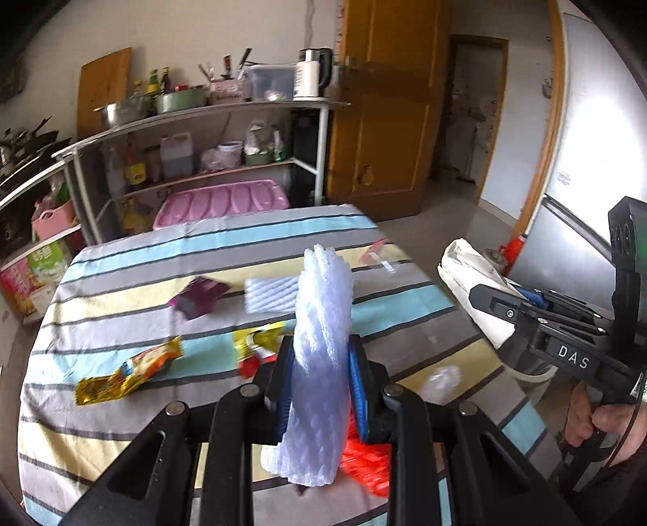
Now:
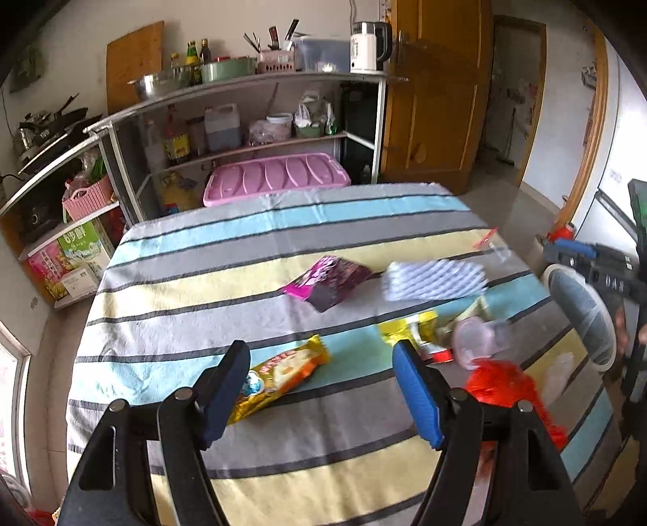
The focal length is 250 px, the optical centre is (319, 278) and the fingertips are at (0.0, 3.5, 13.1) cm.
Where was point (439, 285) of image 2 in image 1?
[292, 298]
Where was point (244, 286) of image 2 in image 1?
[146, 300]
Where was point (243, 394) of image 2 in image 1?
[122, 376]
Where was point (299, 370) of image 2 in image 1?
[156, 359]
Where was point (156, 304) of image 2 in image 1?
[87, 312]
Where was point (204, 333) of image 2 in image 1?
[113, 334]
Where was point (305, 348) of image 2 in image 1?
[166, 345]
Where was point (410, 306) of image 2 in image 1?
[269, 317]
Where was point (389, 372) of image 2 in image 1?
[233, 372]
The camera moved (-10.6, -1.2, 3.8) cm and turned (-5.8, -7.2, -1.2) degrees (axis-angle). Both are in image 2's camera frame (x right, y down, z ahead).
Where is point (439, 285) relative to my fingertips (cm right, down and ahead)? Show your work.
Same point in image 1: (292, 298)
Lens distortion: too large to triangulate
Depth by eye ≈ 21.2 cm
Right of the camera ≈ 11.1 cm
Down from the camera ≈ 0.7 cm
From the fingertips = (right, down, depth) - fingertips = (11.1, 0.7, 21.2) - (0.0, 3.5, 13.1) = (11.1, -2.8, 8.1) cm
If I closed now, would that point be between the fingertips? no
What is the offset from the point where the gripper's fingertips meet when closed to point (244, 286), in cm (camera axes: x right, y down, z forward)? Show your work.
Same point in image 1: (146, 300)
Lens distortion: too large to triangulate
Depth by eye ≈ 24.1 cm
Right of the camera ≈ -7.5 cm
Down from the camera ≈ 0.8 cm
From the fingertips = (right, down, depth) - fingertips = (-7.5, 0.8, 24.1) - (0.0, 3.5, 13.1) = (-7.5, -2.7, 11.0) cm
If I closed now, would that point be between the fingertips? no
